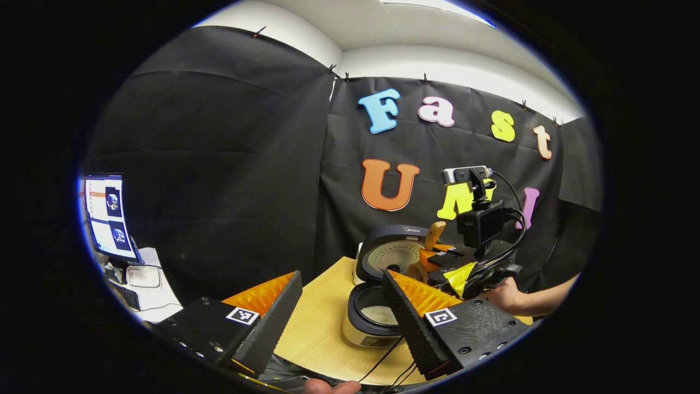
The depth of pixel <304, 237> is 96.6cm.
Along the optical axis, pixel <320, 205> is offset behind pixel <245, 193> by 36.0cm.
The distance of pixel <409, 141> from pixel <320, 205> is about 67.5cm.
The depth at pixel <304, 272> is 99.1cm.
The distance between the lens and pixel <283, 99> is 68.7cm.
From the lens, pixel <409, 141> is about 91.1cm away.
The distance between the lens and pixel <390, 185> is 94.2cm.
Pixel <283, 99> and pixel <245, 193> sit about 54.3cm from each other.
